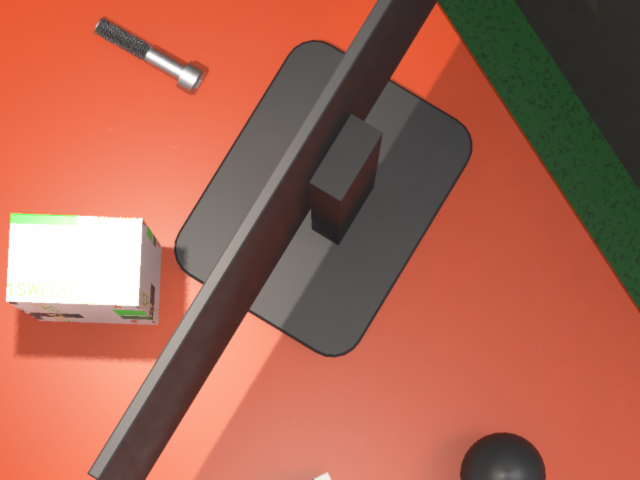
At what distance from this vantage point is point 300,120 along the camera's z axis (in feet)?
5.707

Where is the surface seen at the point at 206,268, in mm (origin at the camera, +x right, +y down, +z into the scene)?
(-91, 23, 1726)

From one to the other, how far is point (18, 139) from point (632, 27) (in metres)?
0.592

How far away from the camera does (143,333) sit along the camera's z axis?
5.677ft

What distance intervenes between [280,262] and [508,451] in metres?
0.238

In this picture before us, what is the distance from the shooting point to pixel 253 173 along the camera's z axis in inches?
68.30

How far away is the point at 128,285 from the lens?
60.96 inches

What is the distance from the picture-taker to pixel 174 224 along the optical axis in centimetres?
174.0

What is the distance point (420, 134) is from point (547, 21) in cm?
59.8

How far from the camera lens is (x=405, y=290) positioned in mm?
1734

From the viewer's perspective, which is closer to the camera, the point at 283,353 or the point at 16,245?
the point at 16,245

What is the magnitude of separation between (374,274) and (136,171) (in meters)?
0.210

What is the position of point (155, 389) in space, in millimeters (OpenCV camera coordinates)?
(-98, 89, 1289)

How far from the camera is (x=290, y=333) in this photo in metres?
1.720

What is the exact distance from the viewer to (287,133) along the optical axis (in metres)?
1.738

